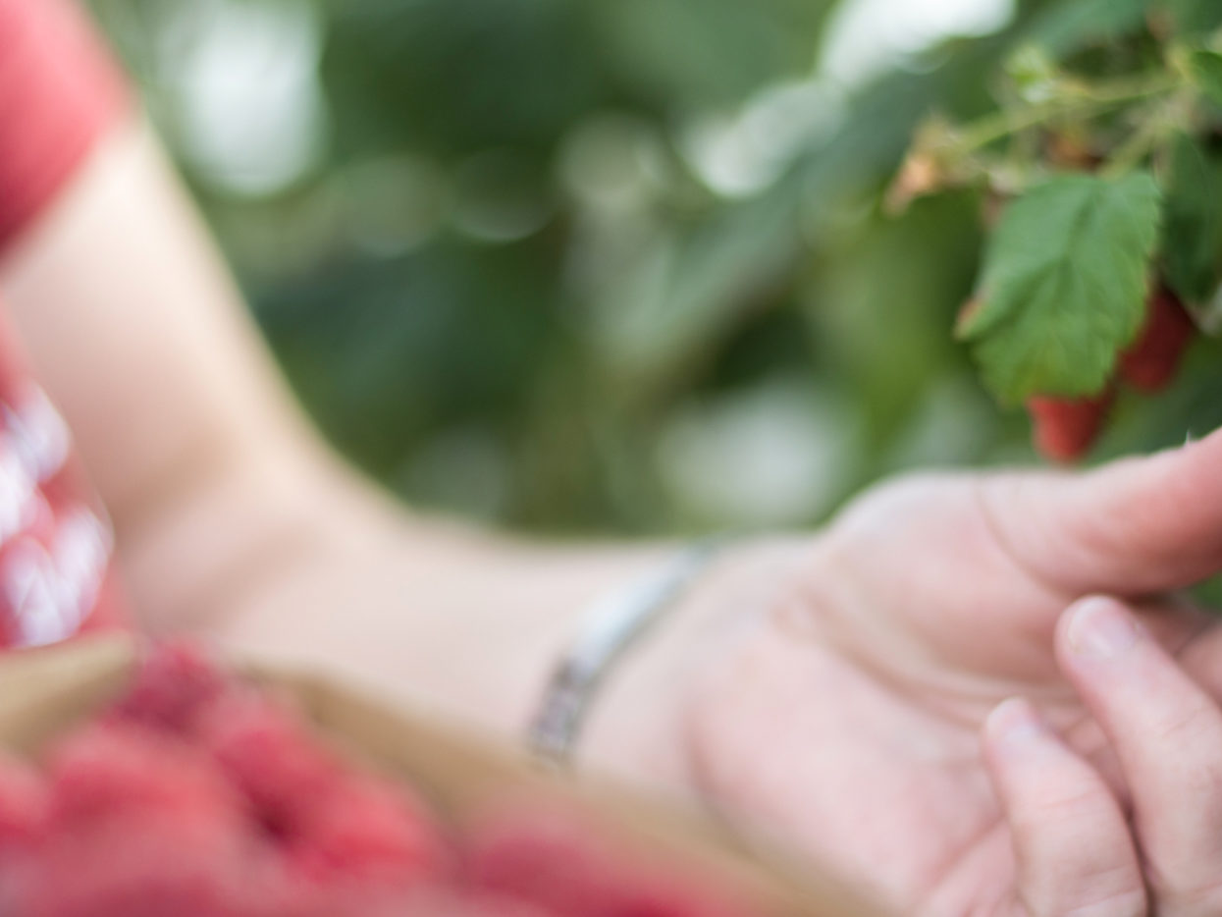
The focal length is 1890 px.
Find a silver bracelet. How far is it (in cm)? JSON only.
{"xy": [608, 649], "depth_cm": 32.6}
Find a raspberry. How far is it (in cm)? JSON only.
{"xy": [134, 777], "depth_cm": 25.5}
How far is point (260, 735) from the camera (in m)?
0.273
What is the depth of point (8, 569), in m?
0.319
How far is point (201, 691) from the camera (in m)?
0.280
